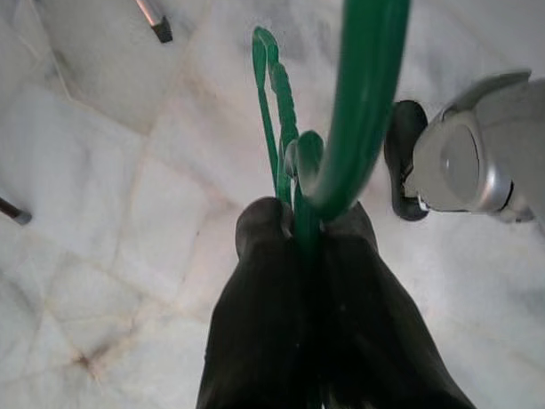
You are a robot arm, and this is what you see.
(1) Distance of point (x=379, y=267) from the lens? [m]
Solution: I'd estimate 0.070 m.
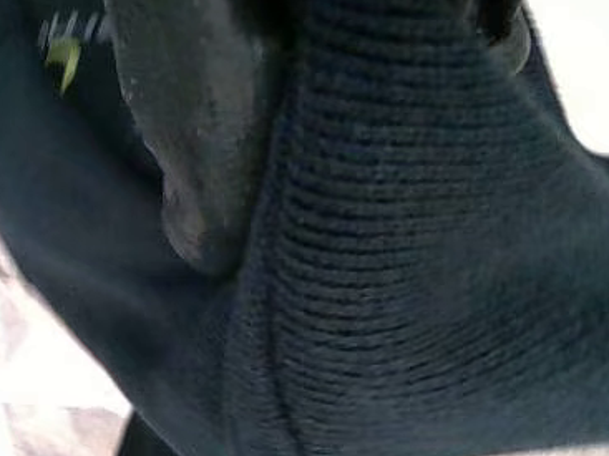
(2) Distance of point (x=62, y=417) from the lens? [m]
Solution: I'd estimate 1.006 m.
